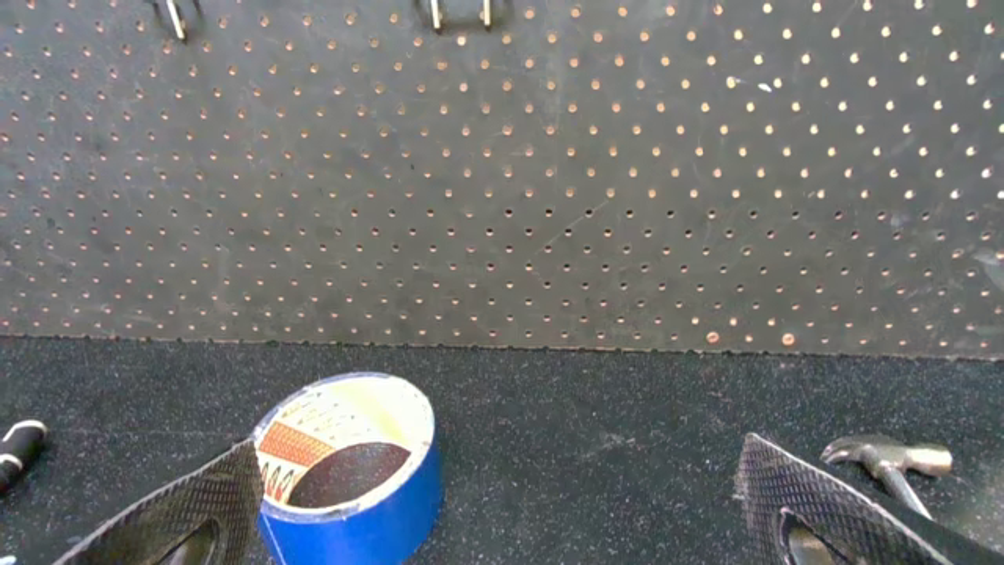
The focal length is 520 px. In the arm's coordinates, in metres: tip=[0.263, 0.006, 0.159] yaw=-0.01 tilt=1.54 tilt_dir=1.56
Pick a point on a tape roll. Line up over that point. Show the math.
Tape roll: pixel (347, 462)
Going straight down, the gripper lands: below the picture
Error right in the picture ≈ -0.092 m
Error up in the picture ≈ 0.129 m
Picture right, in the arm's axes = (cos(yaw), sin(yaw)) = (cos(-0.01), sin(-0.01)) = (1.000, -0.010)
Picture up, in the arm's axes = (-sin(yaw), cos(yaw)) = (0.010, 1.000)
Move = error right × picture right + error up × picture up = -0.092 × (1.000, -0.010) + 0.129 × (0.010, 1.000) = (-0.091, 0.130) m
Target = tip + move = (0.263, 0.006) + (-0.091, 0.130) = (0.172, 0.136) m
Length of the move = √((-0.091)² + 0.130²) = 0.159 m
Already lined up (within 0.02 m)? 0.159 ≥ 0.02, so no
